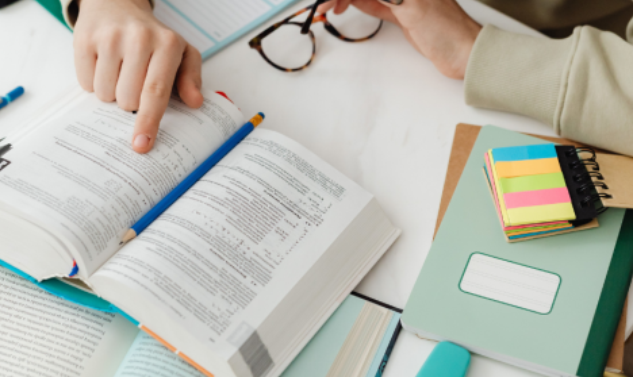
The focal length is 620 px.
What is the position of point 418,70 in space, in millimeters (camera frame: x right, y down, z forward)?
(129, -150, 793)

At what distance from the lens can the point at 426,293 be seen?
59 cm

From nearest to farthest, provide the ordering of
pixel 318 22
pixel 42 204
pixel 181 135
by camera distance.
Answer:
pixel 42 204, pixel 181 135, pixel 318 22

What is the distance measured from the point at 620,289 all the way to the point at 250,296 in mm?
347

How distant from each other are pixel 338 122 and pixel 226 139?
0.15m

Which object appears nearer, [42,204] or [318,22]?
[42,204]

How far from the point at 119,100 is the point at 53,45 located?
0.66ft

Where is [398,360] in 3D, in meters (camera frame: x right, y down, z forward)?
(0.07, 0.16, 0.57)

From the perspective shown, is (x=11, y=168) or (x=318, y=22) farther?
(x=318, y=22)

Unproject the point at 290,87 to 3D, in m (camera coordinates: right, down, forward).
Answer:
(-0.03, -0.13, 0.76)

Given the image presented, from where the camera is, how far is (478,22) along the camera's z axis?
0.83m

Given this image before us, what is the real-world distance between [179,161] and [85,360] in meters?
0.21

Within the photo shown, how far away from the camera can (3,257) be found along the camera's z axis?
21.4 inches

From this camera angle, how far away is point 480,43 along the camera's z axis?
745 millimetres

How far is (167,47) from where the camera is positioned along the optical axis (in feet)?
2.18

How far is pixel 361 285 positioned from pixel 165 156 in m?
0.23

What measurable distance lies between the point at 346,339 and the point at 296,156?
191 millimetres

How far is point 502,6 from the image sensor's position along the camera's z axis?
1017 millimetres

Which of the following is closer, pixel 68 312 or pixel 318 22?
pixel 68 312

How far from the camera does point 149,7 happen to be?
0.78 meters

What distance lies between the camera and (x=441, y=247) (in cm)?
62

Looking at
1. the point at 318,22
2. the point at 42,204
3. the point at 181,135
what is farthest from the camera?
the point at 318,22

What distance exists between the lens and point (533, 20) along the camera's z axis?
1023 millimetres
